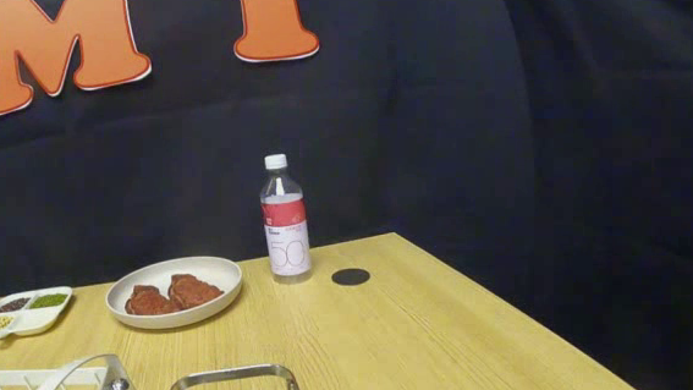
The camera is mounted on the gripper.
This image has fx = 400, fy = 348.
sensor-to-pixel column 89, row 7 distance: 0.542 meters
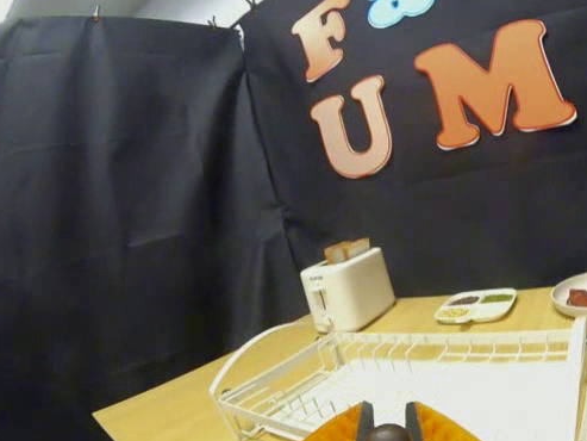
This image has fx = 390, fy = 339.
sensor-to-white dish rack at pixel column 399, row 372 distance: 0.487 meters
